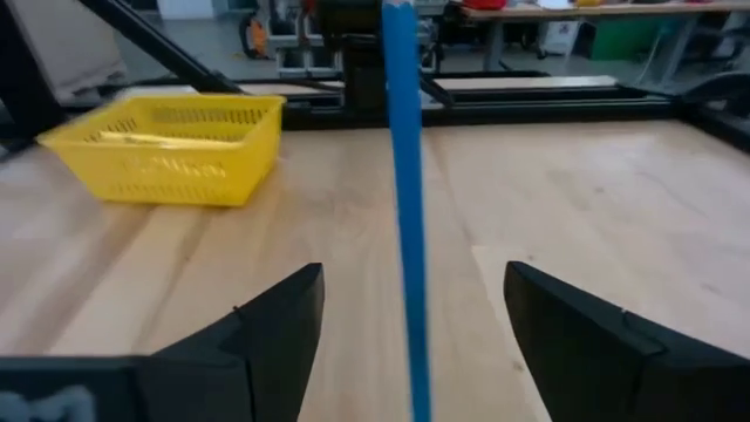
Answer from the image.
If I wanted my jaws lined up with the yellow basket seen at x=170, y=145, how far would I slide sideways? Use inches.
Left 6.2 in

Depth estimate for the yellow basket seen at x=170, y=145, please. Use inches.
10.4 in

